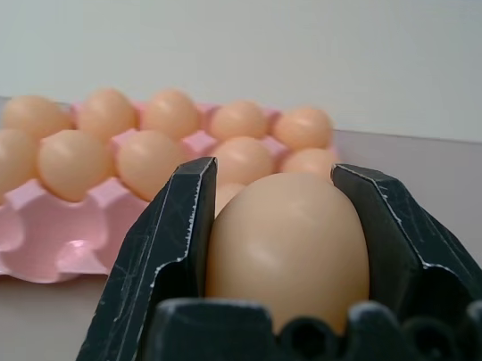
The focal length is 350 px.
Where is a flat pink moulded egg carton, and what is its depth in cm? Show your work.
Pixel: (21, 242)
Edges: (56, 197), (59, 281)
Span in the image = √((59 - 56)² + (281 - 197)²) = 84 px
True span ≈ 4.4 cm
Depth = focal length × true span / span in the image = 350 × 4.4 / 84 = 18.3 cm
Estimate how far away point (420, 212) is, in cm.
6.9
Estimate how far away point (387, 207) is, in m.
0.069
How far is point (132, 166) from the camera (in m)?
0.193
